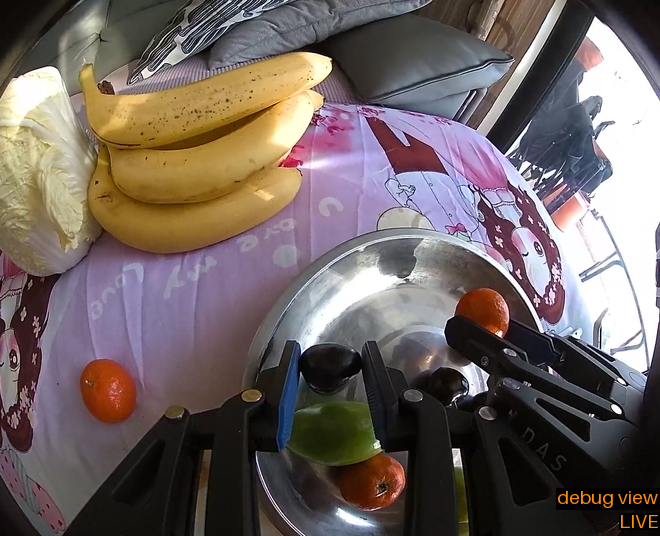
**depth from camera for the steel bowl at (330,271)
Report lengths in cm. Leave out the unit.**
14

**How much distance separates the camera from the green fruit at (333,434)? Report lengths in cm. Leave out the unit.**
10

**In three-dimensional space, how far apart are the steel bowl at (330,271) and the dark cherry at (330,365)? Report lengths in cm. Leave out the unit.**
6

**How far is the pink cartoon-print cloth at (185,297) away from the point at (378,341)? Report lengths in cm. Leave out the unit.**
13

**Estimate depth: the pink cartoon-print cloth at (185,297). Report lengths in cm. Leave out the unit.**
15

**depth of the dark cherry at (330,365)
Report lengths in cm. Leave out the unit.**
10

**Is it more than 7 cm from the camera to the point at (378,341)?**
Yes.

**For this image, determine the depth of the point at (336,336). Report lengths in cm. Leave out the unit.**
15

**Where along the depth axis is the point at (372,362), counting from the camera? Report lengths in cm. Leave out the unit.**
10

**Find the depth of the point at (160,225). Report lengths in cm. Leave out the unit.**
14

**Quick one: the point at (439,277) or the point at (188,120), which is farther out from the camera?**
point at (439,277)

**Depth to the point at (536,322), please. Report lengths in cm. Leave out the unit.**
15

